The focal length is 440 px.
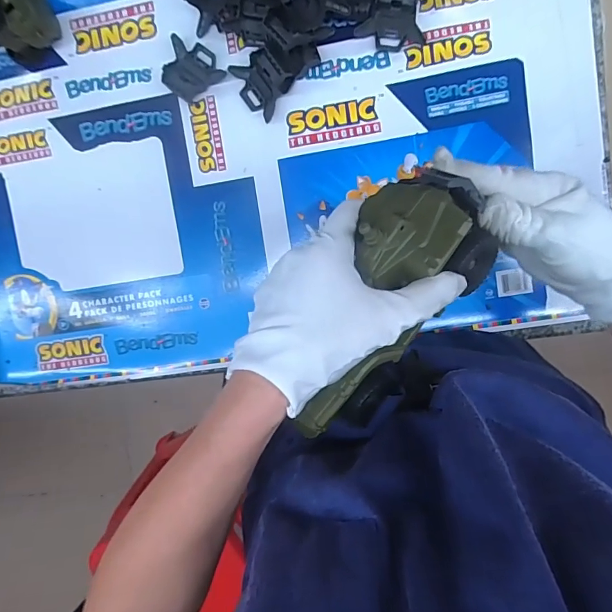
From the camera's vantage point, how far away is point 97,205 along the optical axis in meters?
0.500

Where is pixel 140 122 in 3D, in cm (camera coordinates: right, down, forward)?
(-18.4, -20.3, 48.7)

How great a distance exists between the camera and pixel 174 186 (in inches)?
19.27

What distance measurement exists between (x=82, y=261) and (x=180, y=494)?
346 mm

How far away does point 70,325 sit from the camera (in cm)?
51.6

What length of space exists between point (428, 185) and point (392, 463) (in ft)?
0.577

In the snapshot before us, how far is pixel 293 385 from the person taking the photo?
0.801 feet

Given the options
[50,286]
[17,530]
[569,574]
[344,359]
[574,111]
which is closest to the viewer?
[569,574]

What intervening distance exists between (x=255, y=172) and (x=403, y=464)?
1.139 ft

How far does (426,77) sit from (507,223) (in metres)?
0.243

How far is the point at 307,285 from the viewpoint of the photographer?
25.8cm

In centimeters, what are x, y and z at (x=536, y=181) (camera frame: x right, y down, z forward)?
(15.4, -8.3, 29.3)

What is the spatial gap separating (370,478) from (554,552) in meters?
0.091

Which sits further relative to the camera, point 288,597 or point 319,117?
point 319,117

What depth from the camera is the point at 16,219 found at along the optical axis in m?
0.514

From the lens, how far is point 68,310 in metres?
0.516

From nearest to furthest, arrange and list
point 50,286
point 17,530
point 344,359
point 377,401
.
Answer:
point 344,359 → point 377,401 → point 50,286 → point 17,530

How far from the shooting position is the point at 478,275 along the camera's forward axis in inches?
11.92

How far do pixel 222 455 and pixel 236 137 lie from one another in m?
0.349

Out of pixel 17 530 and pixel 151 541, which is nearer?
pixel 151 541

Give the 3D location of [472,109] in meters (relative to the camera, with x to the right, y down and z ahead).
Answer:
(0.169, -0.200, 0.447)

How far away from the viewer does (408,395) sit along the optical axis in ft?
1.032

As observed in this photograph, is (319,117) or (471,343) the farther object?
(319,117)
